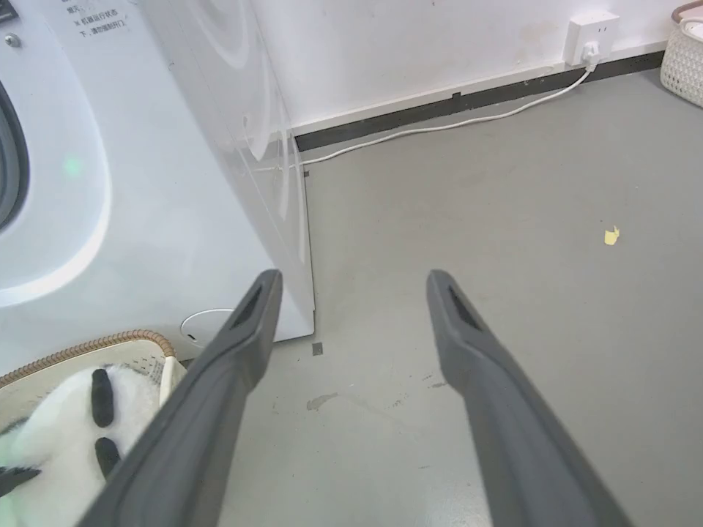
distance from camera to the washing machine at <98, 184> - 312 millimeters.
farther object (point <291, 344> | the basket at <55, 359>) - Point <291, 344>.
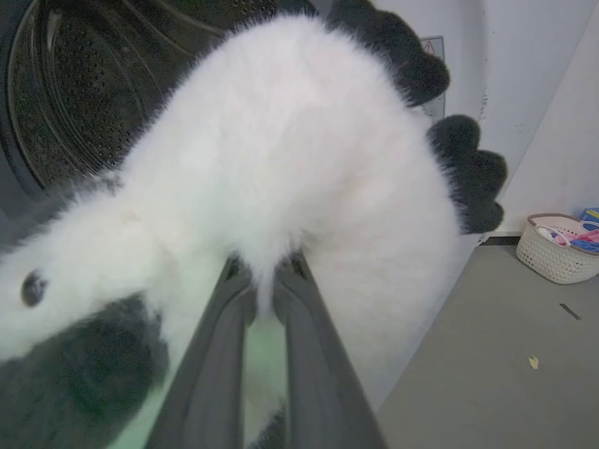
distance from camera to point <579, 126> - 1025 millimeters.
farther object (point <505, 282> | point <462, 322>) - Point <505, 282>.
